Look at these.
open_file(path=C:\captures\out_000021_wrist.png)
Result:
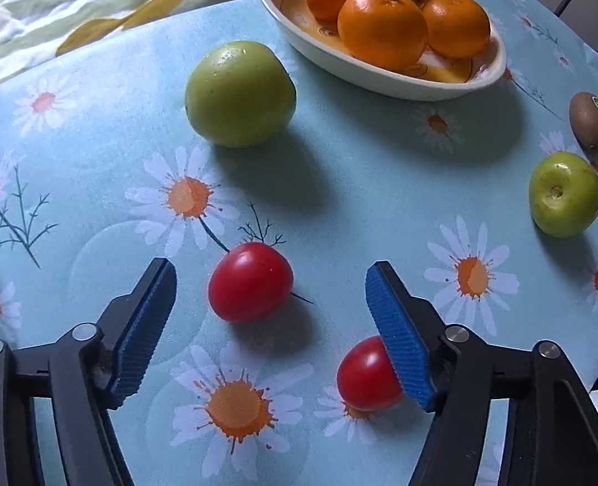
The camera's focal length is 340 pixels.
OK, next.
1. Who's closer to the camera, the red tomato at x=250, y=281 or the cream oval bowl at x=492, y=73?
Should be the red tomato.
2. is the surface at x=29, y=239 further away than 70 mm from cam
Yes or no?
yes
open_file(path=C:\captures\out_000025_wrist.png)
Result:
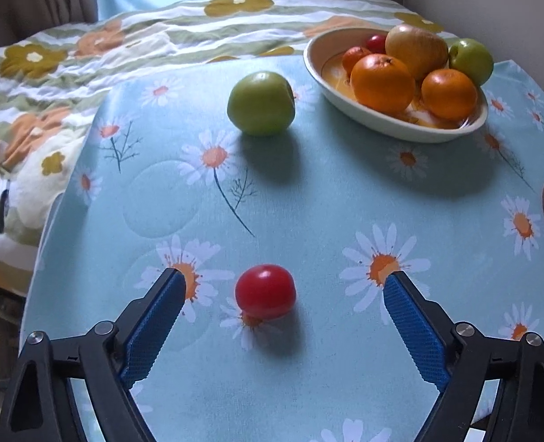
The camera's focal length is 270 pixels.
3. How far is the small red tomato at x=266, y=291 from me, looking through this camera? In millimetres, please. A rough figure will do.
Looks like 140 mm.
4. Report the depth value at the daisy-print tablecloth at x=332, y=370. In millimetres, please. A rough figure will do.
It's 139 mm away.
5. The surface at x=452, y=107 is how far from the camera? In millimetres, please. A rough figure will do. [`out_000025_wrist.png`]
The surface at x=452, y=107 sits about 192 mm away.
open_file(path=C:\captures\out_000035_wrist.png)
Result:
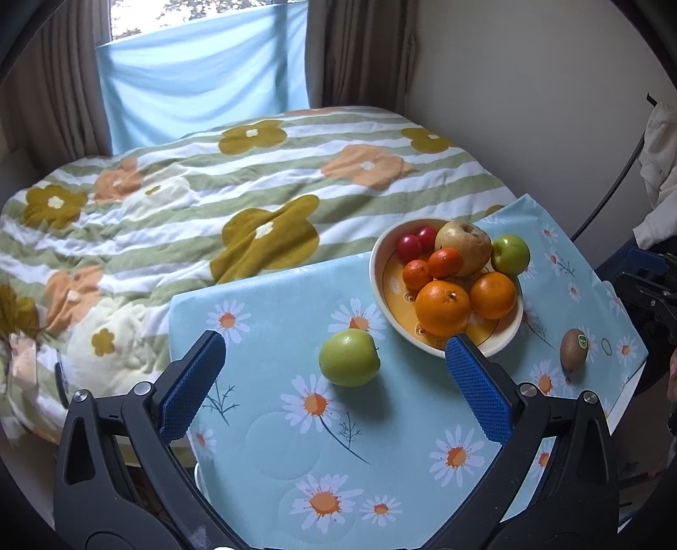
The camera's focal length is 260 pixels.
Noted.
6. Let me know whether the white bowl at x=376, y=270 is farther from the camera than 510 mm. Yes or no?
no
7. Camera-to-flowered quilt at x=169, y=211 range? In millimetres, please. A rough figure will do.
It's roughly 639 mm from the lens.
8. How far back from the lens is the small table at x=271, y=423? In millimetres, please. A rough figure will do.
Close to 204 mm.
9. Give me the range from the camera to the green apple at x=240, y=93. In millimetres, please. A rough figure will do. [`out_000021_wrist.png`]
The camera is 137 mm from the green apple at x=240, y=93.
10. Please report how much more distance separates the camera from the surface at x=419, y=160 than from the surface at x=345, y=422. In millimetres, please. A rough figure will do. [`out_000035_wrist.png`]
Around 640 mm, I think.
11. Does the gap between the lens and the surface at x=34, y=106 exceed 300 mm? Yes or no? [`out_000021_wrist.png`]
no
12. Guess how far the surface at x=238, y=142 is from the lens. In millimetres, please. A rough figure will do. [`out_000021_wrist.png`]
I'd estimate 157 mm.
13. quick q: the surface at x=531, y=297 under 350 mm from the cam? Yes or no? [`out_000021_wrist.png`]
yes
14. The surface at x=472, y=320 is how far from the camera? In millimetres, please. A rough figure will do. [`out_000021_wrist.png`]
Close to 162 mm.
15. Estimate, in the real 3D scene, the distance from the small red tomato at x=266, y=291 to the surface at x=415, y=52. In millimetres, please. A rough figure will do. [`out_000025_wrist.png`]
approx 260 mm
